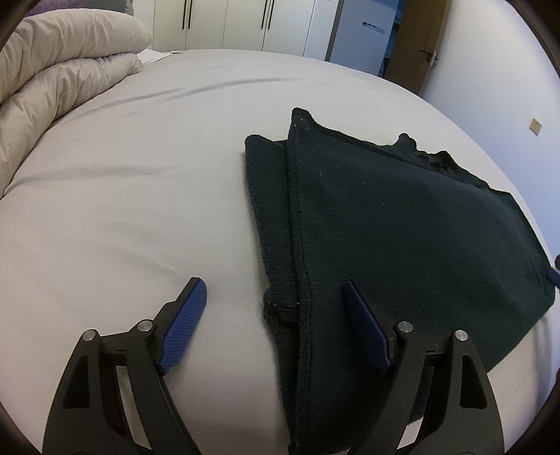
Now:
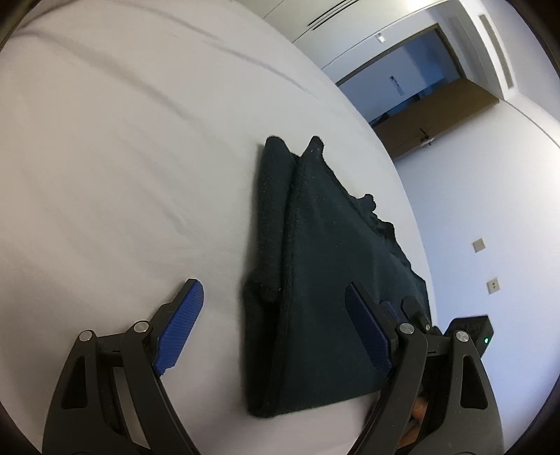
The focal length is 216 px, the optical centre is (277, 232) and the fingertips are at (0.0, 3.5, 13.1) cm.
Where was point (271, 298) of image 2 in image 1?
[290, 318]
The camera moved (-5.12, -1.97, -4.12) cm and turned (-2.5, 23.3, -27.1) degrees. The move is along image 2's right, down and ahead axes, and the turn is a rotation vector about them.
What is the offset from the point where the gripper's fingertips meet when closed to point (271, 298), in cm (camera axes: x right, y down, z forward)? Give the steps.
Same point in image 1: (290, 318)
Lens distortion: small
Without the rotation = (290, 318) rotated by (2.5, -23.3, 27.1) degrees = (159, 290)
Parallax in x = 159 - 271 = -112 px
Pixels from centre = 159 - 277 = -118 px
Depth = (focal length * move right - pixels from centre * move ahead) / parallax = (216 * (-5.12) - (-118) * (-4.12)) / (-112) = (-1105.92 - 486.16) / (-112) = -1592.08 / (-112) = 14.2 cm
Right of the camera ~ -0.4 cm
Down from the camera ~ 4.6 cm
Offset = (right, down, depth) - fingertips = (-0.4, 4.6, 14.2) - (0.0, 3.5, 13.1) = (-0.4, 1.1, 1.1) cm
If I closed now, would that point be between the fingertips? maybe
